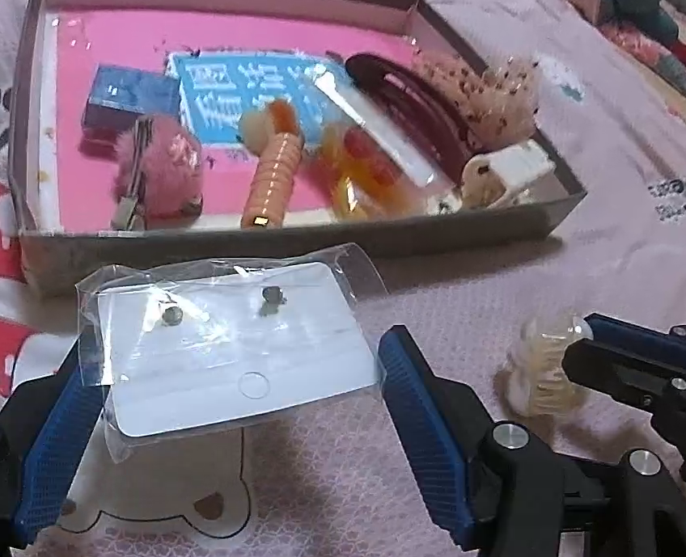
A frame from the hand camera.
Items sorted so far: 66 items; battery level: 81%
**Question:** How much distance separates the camera from the point at 91,329, in m? Format: JSON
**Answer:** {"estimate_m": 0.104}

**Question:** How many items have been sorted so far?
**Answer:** So far, 66 items have been sorted.

**Question:** Does the white earring card at 235,344 sit beyond the 0.2 m mark from the camera? Format: JSON
**Answer:** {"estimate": false}

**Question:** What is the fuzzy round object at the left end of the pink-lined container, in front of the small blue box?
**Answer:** a pink pom-pom

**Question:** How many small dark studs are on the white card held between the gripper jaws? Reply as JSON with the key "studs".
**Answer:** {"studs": 2}

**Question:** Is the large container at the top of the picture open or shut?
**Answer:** open

**Question:** In the actual world, the point at 173,330 is how far from the point at 478,493, in m? Format: JSON
**Answer:** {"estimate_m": 0.075}

